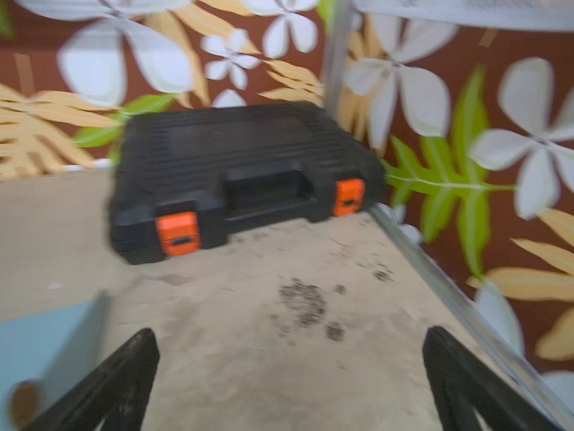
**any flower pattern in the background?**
Yes, white flowers

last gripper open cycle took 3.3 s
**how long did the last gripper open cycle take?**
It took 3.3 s.

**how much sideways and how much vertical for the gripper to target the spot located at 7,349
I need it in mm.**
left 259, down 146

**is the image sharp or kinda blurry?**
It's a bit blurry overall, with soft edges throughout.

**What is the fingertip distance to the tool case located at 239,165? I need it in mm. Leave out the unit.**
292

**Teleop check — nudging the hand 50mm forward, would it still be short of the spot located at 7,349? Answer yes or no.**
Yes.

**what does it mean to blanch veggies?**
Boil briefly, then chill in ice water

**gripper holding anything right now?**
No, the fingers are open with nothing between them.

